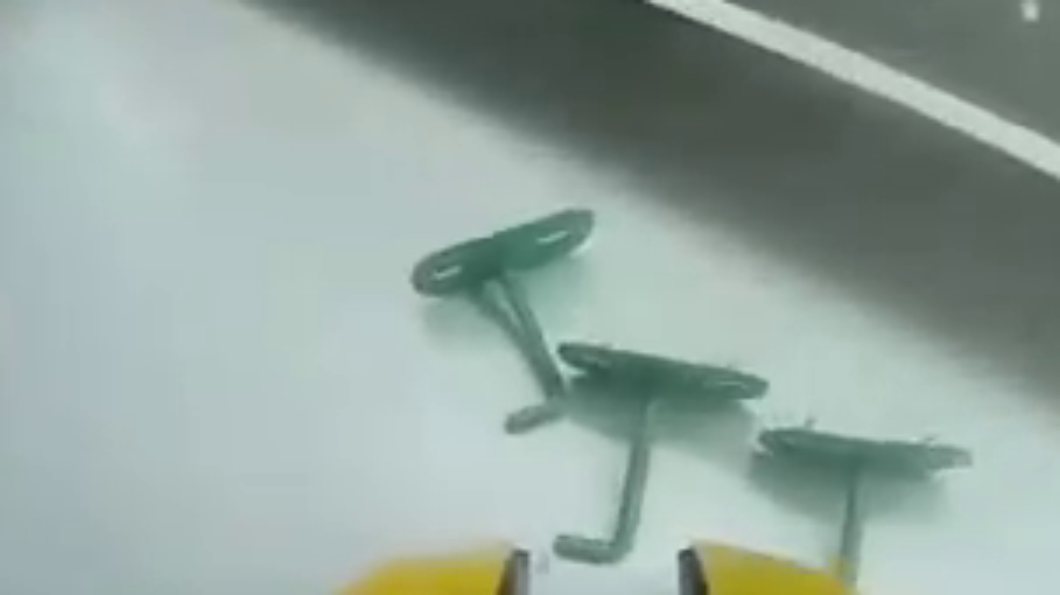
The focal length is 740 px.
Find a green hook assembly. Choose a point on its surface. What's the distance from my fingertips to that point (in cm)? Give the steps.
Where the fingertips would meet: at (655, 503), depth ≈ 12.8 cm
Green hook assembly: at (474, 271), depth ≈ 17.7 cm
Ahead = object depth − fingertip depth = 17.7 − 12.8 = 4.9 cm
Right of the fingertips ≈ -4.0 cm
Down from the fingertips ≈ -3.9 cm
Total distance = √(ahead² + right² + down²) = √(4.9² + (-4.0)² + (-3.9)²) = 7.4 cm
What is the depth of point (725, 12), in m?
0.264
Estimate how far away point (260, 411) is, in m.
0.158
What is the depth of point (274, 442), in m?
0.152
